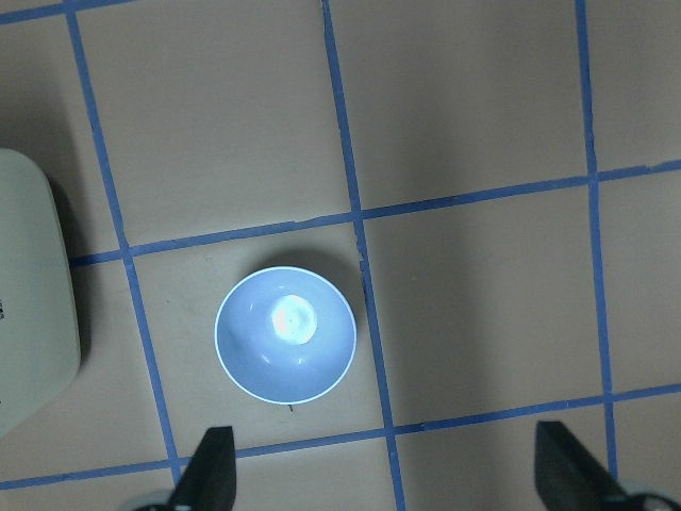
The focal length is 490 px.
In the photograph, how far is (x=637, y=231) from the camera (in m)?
0.506

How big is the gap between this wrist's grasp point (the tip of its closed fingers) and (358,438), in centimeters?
41.0

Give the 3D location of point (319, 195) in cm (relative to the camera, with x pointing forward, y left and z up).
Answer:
(50.2, 2.4, 6.3)

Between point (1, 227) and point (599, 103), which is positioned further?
point (599, 103)

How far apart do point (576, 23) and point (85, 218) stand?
0.523 metres

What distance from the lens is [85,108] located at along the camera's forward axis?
0.487 m

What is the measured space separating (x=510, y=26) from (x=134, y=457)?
59.8 cm

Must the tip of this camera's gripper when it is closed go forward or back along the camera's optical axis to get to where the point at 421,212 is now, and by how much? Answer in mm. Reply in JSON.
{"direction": "forward", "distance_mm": 344}

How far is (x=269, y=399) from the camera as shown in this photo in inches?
19.18

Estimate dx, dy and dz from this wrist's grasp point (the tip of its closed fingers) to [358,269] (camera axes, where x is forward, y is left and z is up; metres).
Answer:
(0.356, -0.003, 0.045)

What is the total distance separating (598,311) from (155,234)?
1.539 feet

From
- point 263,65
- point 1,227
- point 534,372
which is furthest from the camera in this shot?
point 534,372

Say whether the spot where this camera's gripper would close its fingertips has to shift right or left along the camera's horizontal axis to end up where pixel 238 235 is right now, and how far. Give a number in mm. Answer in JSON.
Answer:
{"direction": "left", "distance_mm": 120}

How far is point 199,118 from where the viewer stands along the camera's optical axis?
488 mm

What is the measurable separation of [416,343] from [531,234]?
16.4 cm

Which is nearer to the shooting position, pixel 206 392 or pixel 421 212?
pixel 421 212

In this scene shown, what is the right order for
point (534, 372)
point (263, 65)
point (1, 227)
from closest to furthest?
point (1, 227), point (263, 65), point (534, 372)

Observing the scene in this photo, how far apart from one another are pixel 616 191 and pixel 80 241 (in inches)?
21.65

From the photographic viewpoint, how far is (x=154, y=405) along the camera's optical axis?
538 millimetres

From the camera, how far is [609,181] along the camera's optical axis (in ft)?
1.634

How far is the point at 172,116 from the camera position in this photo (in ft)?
1.602

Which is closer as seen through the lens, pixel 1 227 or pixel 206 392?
pixel 1 227

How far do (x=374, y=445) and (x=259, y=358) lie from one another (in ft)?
0.533

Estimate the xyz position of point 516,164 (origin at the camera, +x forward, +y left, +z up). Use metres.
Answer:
(0.496, -0.174, 0.093)

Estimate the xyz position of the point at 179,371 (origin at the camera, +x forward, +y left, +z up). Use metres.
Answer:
(0.533, 0.177, -0.122)

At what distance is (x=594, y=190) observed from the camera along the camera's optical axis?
1.637 ft

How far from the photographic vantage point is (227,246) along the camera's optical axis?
0.511 metres
